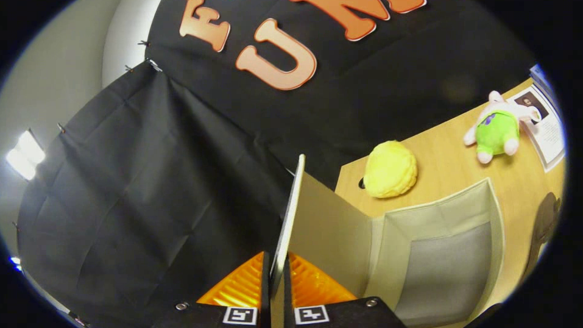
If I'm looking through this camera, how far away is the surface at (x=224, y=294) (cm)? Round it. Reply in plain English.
The range from the camera to the surface at (x=224, y=294) is 8 cm.
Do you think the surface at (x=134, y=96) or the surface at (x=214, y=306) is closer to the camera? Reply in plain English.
Comparing the surface at (x=134, y=96) with the surface at (x=214, y=306), the nearer to the camera is the surface at (x=214, y=306).
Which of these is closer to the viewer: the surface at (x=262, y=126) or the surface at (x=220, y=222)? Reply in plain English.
Of the surface at (x=220, y=222) and the surface at (x=262, y=126), the one nearer the lens is the surface at (x=220, y=222).
